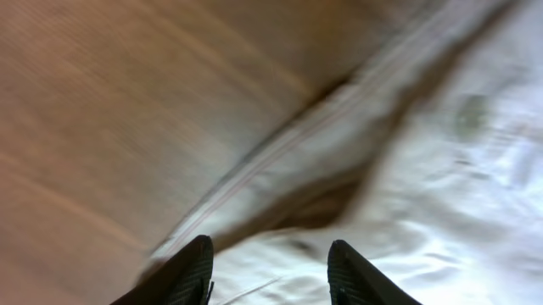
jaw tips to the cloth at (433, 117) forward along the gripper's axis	49 millimetres
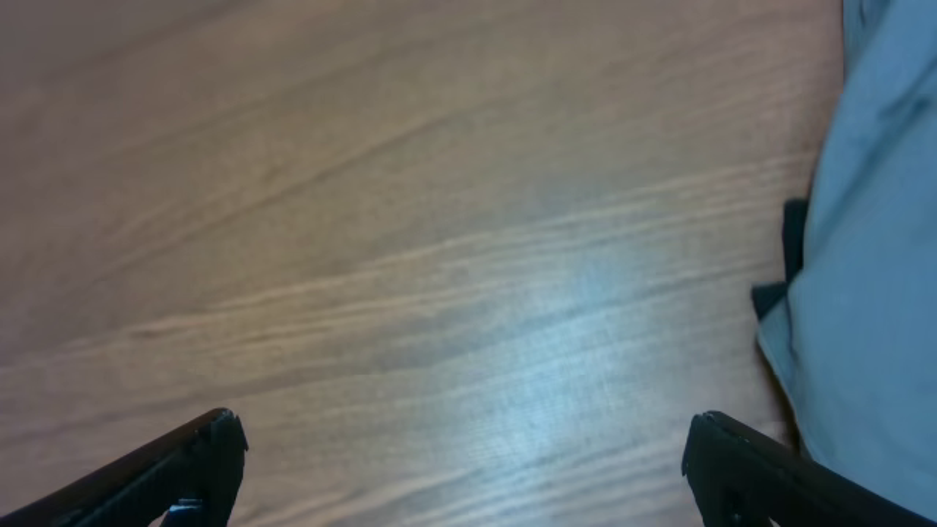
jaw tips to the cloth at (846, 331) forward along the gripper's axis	128 millimetres
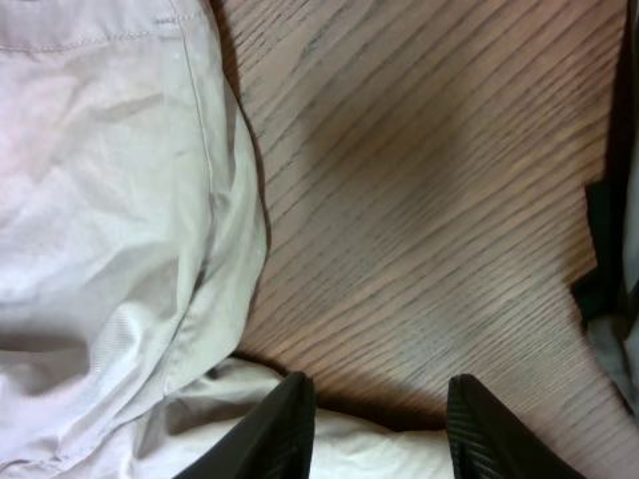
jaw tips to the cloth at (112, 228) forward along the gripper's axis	144 millimetres
